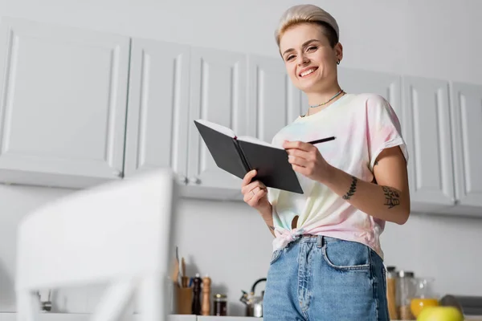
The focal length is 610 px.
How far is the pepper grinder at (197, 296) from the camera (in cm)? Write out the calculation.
Endpoints: (197, 273), (196, 315)
Actual size ≈ 22.0 cm
Apparent size = √((197 - 196)² + (315 - 273)²) = 42 px
Depth = focal length · actual size / apparent size = 610 · 22.0 / 42 = 319.5 cm
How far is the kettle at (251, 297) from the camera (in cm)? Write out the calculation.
Endpoints: (260, 278), (255, 317)
Actual size ≈ 21.2 cm
Apparent size = √((260 - 255)² + (317 - 278)²) = 39 px
Depth = focal length · actual size / apparent size = 610 · 21.2 / 39 = 331.6 cm
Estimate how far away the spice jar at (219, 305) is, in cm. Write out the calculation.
Endpoints: (220, 293), (220, 316)
Actual size ≈ 11.8 cm
Apparent size = 316 - 293 = 23 px
Depth = focal length · actual size / apparent size = 610 · 11.8 / 23 = 313.0 cm
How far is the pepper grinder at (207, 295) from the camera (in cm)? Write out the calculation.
Endpoints: (206, 275), (206, 315)
Actual size ≈ 20.7 cm
Apparent size = 315 - 275 = 40 px
Depth = focal length · actual size / apparent size = 610 · 20.7 / 40 = 315.7 cm
